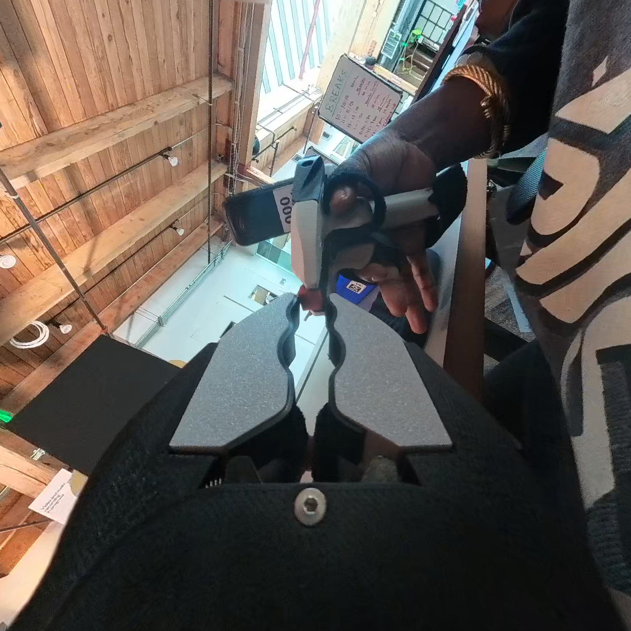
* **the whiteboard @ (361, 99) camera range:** 50.6 in
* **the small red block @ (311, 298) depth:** 5.3 in
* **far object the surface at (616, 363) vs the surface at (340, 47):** the surface at (340, 47)
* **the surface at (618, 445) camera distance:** 2.1 in
